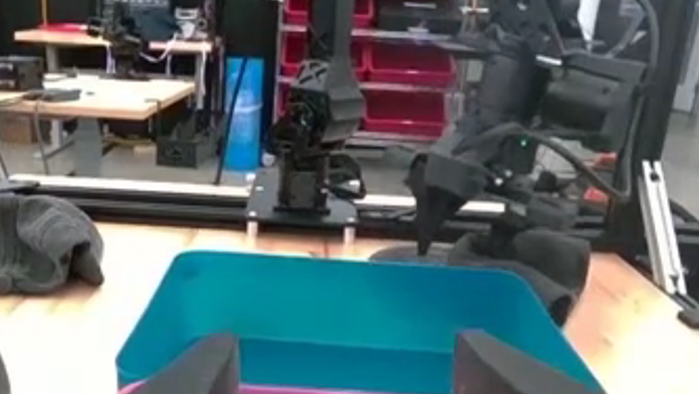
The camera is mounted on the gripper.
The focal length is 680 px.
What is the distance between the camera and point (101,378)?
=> 450 millimeters
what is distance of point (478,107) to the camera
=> 621 millimeters
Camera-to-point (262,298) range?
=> 485 millimeters
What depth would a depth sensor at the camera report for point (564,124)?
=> 593 millimeters
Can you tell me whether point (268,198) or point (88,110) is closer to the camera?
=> point (268,198)
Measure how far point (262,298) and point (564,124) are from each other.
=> 297 millimeters
